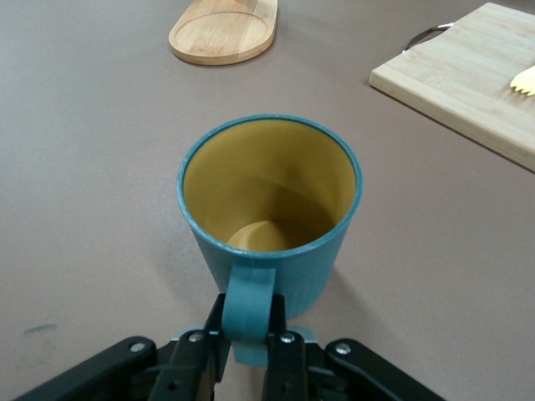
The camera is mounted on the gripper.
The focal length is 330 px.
Question: Which one is more in the foreground, the teal handle at (252,286) or the cup at (270,183)?
Answer: the teal handle

Question: How long is the cup at (270,183)? Give it in inches.
Answer: 4.3 inches

Question: will need to grip the cup at (270,183), how wide is it
Give it in inches.
Answer: 2.8 inches

